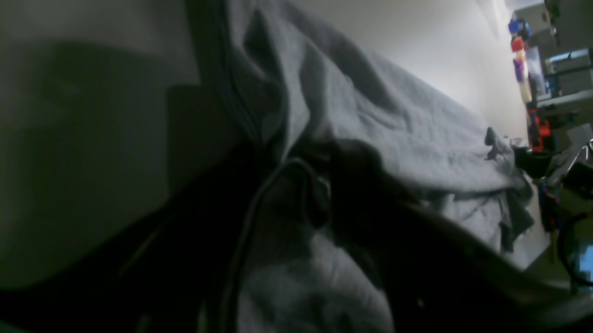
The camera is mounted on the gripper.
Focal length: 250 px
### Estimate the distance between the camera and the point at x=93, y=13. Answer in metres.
Roughly 0.080m

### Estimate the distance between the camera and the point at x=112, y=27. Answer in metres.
Roughly 0.083m

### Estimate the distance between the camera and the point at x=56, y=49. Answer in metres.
Roughly 0.073m

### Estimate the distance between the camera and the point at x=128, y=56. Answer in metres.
Roughly 0.085m

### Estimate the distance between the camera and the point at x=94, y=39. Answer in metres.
Roughly 0.079m

